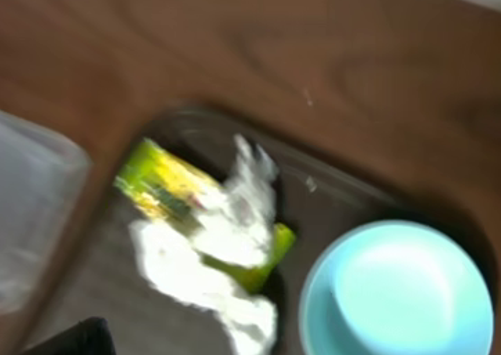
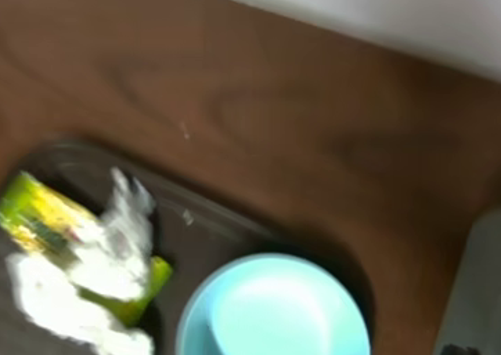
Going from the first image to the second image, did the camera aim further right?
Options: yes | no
yes
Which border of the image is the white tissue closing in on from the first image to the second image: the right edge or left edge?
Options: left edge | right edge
left edge
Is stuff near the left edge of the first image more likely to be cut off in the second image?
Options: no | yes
yes
